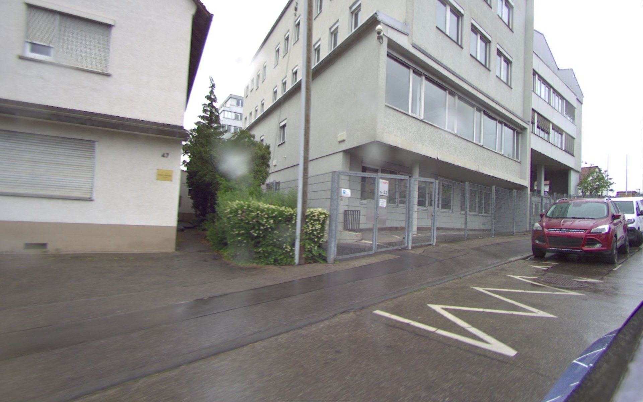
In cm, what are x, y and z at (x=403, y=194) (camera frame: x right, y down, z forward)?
(250, -7, 965)

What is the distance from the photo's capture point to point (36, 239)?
26.4 ft

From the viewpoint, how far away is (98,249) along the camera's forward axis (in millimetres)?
8589

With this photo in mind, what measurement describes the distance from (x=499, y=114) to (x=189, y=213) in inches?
743

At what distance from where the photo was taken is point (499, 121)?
734 inches

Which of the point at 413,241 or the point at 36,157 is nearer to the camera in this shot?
the point at 36,157

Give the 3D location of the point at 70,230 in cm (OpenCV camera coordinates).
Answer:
(-621, 81, 836)

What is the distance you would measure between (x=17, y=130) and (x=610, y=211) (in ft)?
50.4

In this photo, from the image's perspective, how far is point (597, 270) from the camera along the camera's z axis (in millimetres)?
7551

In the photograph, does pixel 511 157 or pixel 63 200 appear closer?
pixel 63 200

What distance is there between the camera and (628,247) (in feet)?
33.3

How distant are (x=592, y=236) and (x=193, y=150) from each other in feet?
40.1

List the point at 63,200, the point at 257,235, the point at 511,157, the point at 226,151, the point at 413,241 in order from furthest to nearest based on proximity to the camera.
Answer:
the point at 511,157 > the point at 226,151 > the point at 413,241 > the point at 63,200 > the point at 257,235

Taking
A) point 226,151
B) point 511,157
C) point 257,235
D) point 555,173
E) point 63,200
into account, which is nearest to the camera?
point 257,235

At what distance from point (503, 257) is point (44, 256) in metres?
11.3

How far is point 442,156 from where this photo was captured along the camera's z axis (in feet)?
44.9

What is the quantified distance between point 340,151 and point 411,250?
5021mm

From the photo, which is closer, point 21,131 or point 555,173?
point 21,131

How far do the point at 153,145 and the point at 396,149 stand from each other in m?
8.05

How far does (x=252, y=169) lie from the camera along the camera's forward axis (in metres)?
12.1

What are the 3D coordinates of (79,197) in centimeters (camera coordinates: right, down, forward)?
(-608, 0, 851)

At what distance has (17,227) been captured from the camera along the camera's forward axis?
7908 mm

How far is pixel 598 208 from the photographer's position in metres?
10.1
